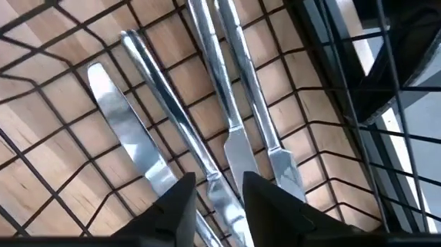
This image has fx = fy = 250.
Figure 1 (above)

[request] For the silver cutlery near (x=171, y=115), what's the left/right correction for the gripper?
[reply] 2.9 centimeters left
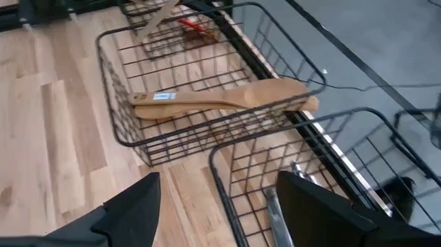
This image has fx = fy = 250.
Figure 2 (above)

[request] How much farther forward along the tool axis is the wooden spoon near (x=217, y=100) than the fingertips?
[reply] 29.5 centimeters
